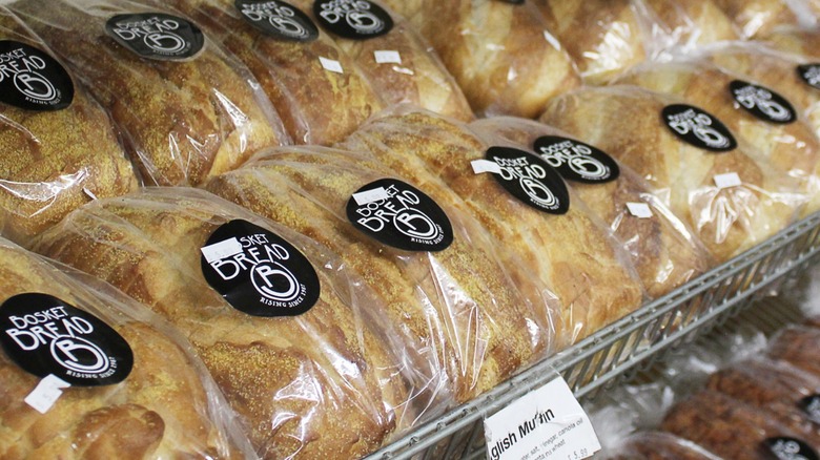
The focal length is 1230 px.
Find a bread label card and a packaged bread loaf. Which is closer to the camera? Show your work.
Bread label card: at (259, 271), depth: about 75.3 cm
Packaged bread loaf: at (404, 257), depth: about 84.3 cm
Comparison: 75.3 < 84.3
Answer: bread label card
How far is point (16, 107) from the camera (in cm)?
84.4
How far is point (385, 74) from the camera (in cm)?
113.8
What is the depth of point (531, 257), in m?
0.928
